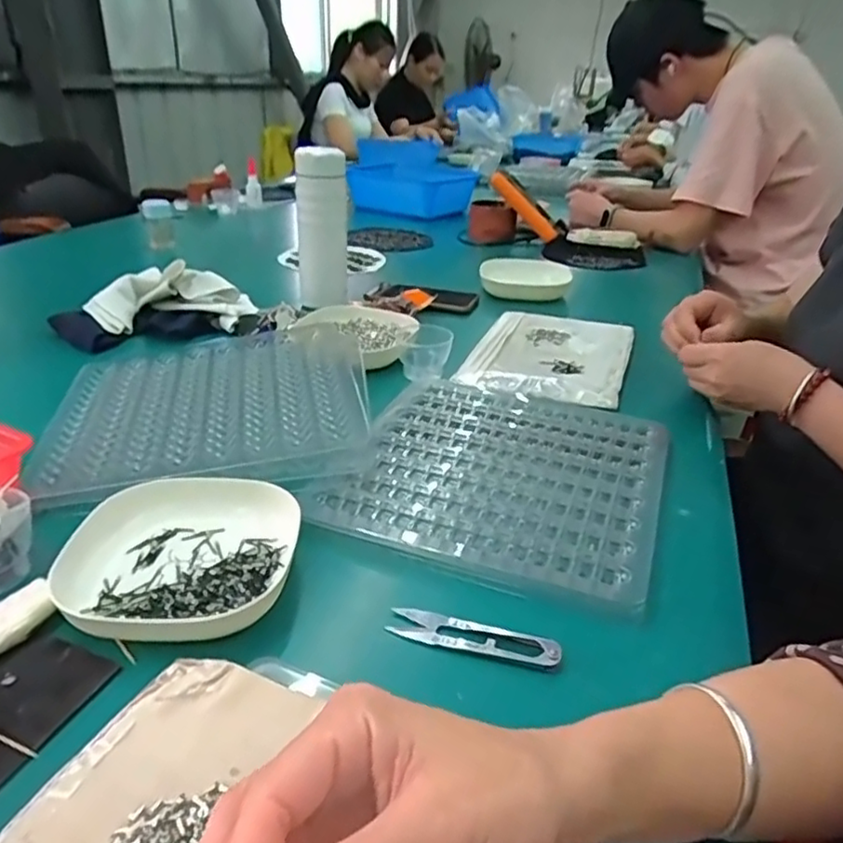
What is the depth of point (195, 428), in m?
0.586
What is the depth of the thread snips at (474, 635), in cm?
39.1
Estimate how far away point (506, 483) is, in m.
0.545
